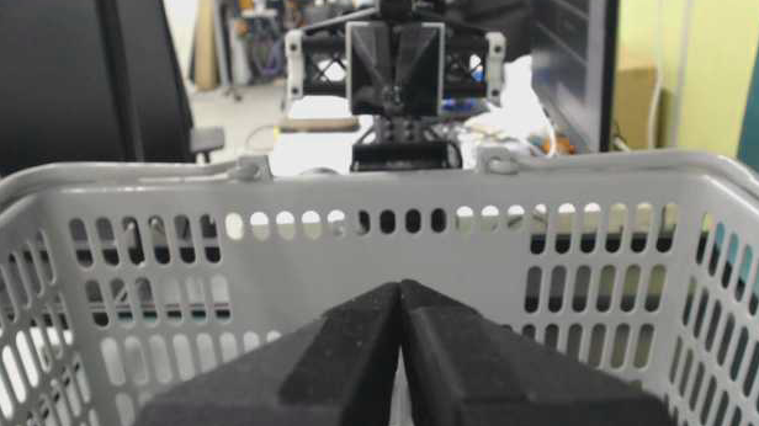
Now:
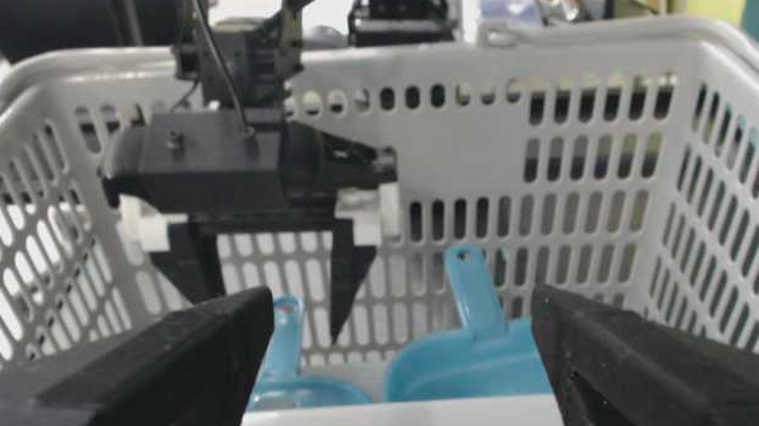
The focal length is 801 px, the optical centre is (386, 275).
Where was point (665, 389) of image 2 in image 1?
on the gripper
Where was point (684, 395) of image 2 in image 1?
on the gripper
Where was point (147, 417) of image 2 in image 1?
on the gripper
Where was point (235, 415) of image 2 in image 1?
on the gripper
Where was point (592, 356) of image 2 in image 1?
on the gripper
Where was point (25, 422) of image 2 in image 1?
on the gripper
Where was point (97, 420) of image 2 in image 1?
on the gripper
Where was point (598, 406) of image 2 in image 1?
on the gripper
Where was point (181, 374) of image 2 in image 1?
on the gripper
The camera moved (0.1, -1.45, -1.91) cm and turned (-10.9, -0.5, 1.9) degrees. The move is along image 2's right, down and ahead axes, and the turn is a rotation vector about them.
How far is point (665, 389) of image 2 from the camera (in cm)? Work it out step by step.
Same point in image 1: it moves with the camera, so can't triangulate
Estimated depth ≈ 9.4 cm
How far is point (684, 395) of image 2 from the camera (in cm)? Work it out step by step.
Same point in image 1: it moves with the camera, so can't triangulate
Estimated depth ≈ 9.0 cm
